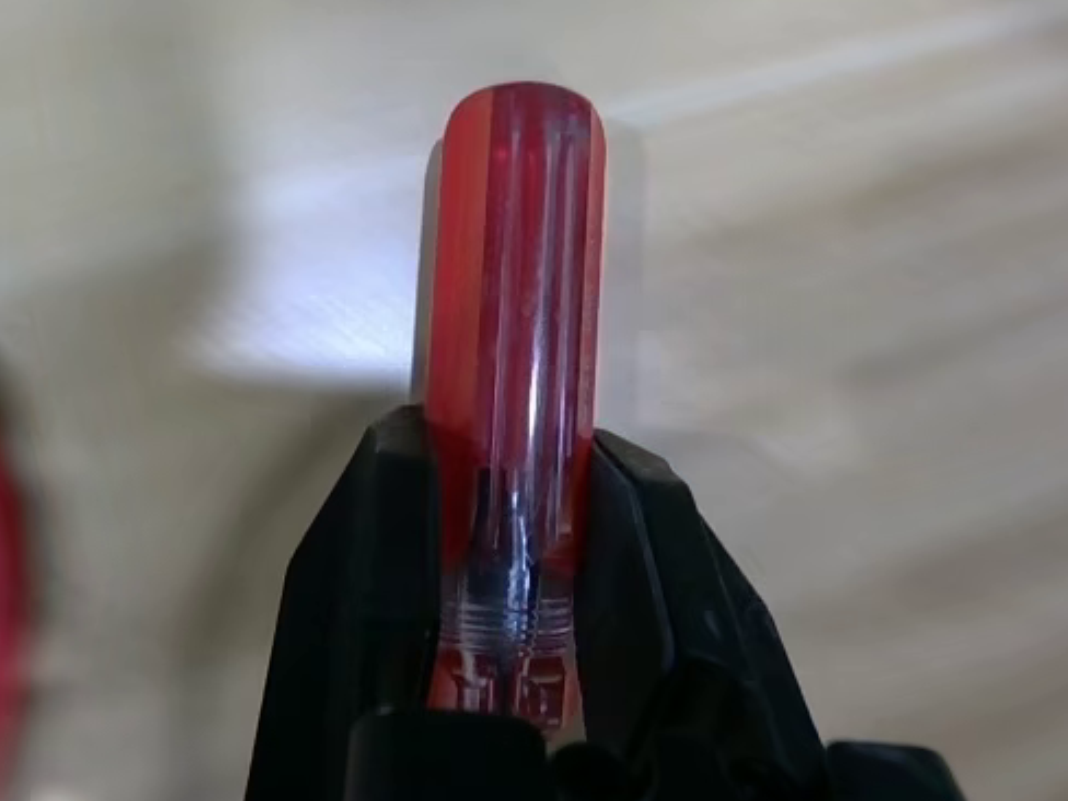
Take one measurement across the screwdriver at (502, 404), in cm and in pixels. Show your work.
True span ≈ 2.3 cm
Edges: (419, 400), (594, 409)
Span in the image = √((594 − 419)² + (409 − 400)²) = 175 px
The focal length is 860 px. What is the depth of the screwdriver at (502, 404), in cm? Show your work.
Depth = focal length × true span ÷ span in the image = 860 × 2.3 ÷ 175 = 11.3 cm
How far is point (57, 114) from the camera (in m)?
0.128
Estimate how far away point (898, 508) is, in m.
0.133
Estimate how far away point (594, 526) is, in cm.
10.8
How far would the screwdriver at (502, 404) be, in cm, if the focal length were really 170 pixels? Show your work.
Depth = focal length × true span ÷ span in the image = 170 × 2.3 ÷ 175 = 2.2 cm
